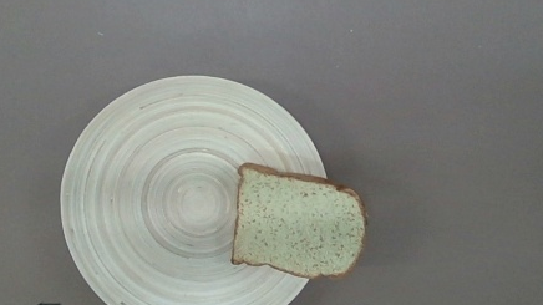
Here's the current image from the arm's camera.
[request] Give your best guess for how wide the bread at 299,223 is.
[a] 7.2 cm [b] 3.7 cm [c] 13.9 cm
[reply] c
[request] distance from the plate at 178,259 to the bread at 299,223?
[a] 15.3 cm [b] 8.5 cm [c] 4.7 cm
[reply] a
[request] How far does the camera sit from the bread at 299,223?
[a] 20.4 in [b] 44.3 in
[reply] a
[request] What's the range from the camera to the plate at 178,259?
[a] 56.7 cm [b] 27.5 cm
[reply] a
